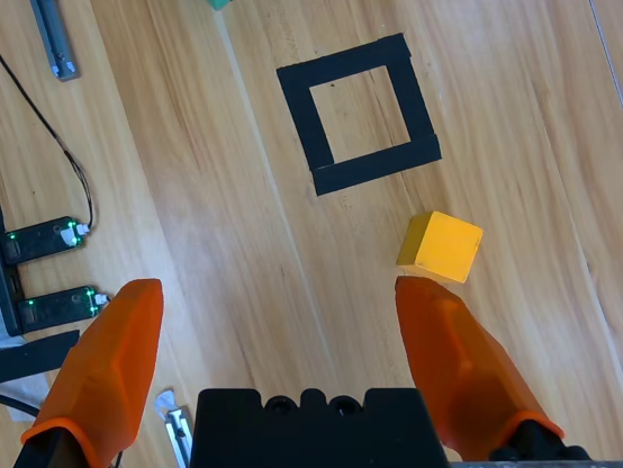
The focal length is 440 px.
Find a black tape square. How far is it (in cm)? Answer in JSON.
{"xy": [307, 124], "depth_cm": 33.6}
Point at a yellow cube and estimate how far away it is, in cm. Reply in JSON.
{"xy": [442, 245], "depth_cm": 30.1}
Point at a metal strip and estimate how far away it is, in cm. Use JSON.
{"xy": [55, 35], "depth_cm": 31.4}
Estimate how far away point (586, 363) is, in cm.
34.5
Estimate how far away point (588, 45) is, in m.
0.346
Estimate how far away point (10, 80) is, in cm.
32.4
